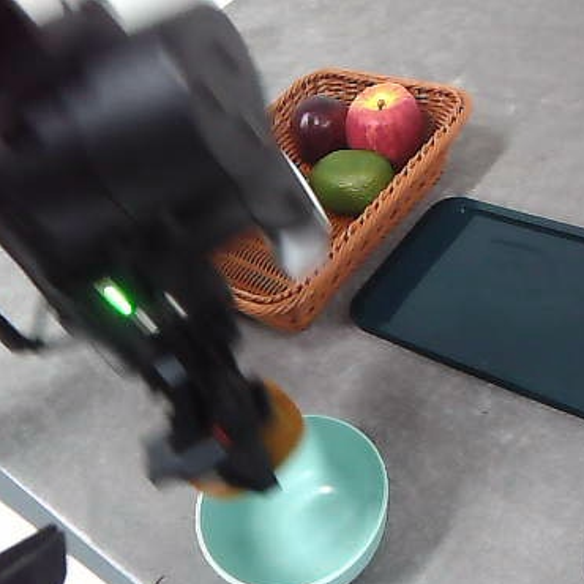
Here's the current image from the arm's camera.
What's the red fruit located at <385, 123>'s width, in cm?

That'd be about 6.7 cm.

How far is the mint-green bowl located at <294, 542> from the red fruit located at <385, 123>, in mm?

Close to 364 mm.

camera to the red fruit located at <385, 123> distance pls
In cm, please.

It's about 61.0 cm away.

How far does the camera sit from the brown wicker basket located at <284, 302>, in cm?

About 52.3 cm.

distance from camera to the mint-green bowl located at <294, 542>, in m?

The camera is 0.460 m from the mint-green bowl located at <294, 542>.

